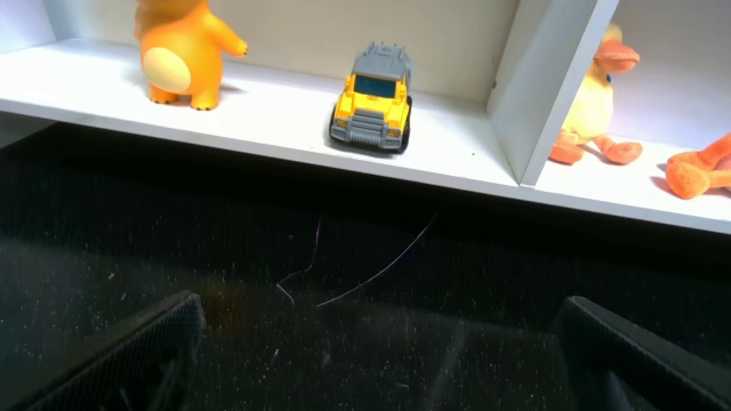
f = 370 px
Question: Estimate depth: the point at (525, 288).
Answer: Around 33.4 cm

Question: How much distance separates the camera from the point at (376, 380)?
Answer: Around 24.3 cm

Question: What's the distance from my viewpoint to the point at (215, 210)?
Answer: Around 37.3 cm

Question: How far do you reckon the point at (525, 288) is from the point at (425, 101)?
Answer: Around 22.8 cm

